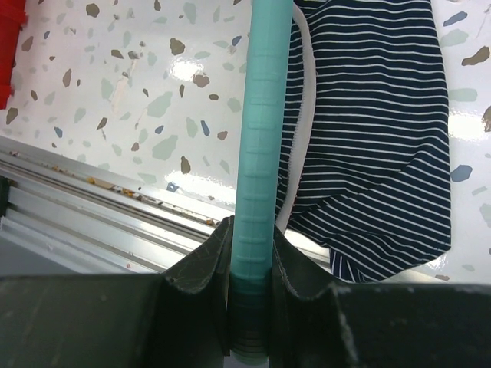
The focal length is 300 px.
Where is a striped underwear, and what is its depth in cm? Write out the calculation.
Pixel: (377, 130)
Endpoints: (308, 141), (448, 141)
Size in the image = 448 - 308 = 140 px
Physical size ≈ 10.5 cm
Distance from the camera = focal length × physical size / size in the image = 300 × 10.5 / 140 = 22.5 cm
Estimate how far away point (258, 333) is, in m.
0.087
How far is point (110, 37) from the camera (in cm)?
32.2
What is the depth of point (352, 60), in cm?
24.2
